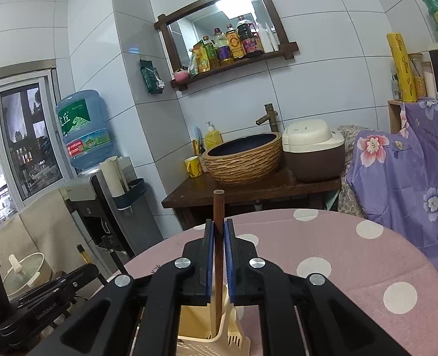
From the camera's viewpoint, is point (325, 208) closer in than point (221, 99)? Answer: yep
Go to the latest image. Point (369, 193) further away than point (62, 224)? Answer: nope
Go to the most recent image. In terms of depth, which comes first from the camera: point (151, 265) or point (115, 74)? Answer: point (151, 265)
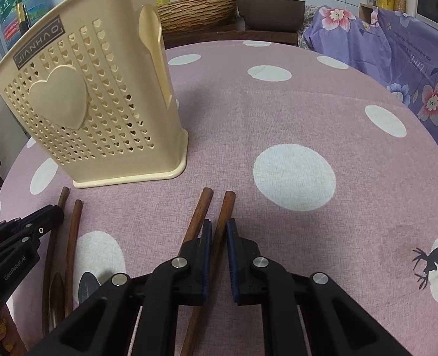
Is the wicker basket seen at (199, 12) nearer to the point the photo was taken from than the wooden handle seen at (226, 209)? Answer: nope
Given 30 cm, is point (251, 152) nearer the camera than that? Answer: yep
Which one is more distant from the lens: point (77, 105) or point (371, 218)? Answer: point (371, 218)
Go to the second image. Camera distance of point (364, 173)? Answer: approximately 14.2 cm
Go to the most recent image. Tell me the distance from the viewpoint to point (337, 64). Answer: approximately 29.2 cm
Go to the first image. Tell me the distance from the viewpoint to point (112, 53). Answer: approximately 74.1 cm
